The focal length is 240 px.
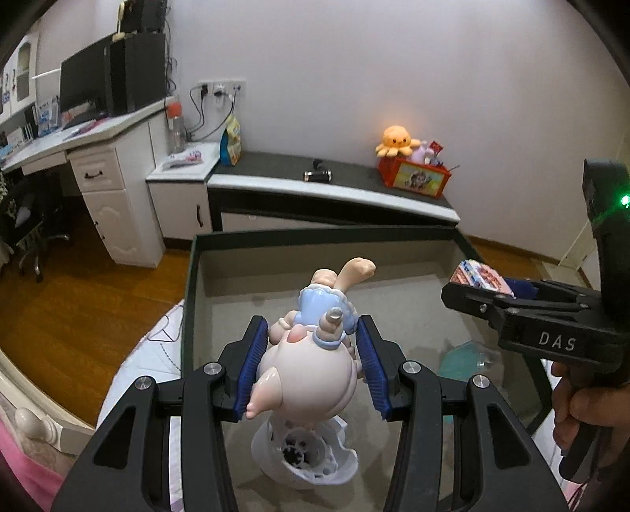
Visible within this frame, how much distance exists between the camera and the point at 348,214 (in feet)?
3.365

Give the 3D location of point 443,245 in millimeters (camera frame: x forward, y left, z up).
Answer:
(255, -158, 17)

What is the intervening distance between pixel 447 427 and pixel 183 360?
0.644ft

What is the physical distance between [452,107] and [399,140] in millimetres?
444

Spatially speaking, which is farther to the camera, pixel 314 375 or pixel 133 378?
pixel 133 378

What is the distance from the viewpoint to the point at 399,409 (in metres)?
0.061

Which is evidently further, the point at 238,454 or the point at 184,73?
the point at 184,73

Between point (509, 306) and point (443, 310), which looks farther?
point (443, 310)

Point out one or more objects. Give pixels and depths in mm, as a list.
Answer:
- figurine (311, 355): 85 mm

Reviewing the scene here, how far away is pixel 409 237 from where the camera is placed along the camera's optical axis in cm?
23.7

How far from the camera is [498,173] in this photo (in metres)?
1.171

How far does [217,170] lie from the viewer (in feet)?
3.250

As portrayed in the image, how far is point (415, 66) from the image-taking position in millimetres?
813

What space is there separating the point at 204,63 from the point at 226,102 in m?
0.259

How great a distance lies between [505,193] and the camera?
1.272 meters

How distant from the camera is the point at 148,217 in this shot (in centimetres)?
94.1

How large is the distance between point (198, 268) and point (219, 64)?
118.2cm

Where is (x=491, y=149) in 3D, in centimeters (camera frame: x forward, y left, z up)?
(106.5, -112.5, 67.9)
